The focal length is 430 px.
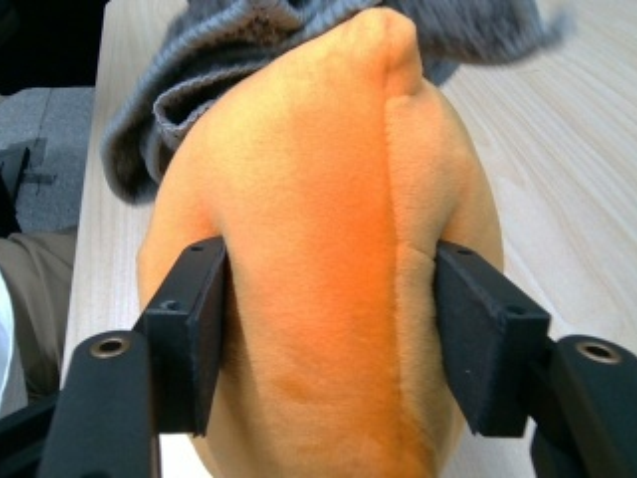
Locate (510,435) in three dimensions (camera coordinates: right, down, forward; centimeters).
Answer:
(3.3, 3.4, 7.7)

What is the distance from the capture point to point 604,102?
1.023 ft

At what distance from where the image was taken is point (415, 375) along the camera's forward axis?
8.7 cm

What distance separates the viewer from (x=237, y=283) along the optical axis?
0.293ft

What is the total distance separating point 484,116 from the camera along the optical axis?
30.5 cm

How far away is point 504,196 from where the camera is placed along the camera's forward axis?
257 millimetres

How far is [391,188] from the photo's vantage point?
0.09 meters

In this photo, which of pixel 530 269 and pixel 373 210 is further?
pixel 530 269

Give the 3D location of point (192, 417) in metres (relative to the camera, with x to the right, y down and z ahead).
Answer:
(-0.022, 0.031, 0.073)

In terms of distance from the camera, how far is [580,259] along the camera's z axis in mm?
229

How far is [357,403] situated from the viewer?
8.5 centimetres

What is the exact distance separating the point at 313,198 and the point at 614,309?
0.622 ft

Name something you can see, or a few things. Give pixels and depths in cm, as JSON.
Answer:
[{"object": "orange plush", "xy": [319, 200], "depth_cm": 8.6}]

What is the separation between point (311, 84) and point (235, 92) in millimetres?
18

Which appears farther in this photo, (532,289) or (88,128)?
(88,128)

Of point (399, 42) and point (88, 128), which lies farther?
point (88, 128)

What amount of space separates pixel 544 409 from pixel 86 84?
1463mm
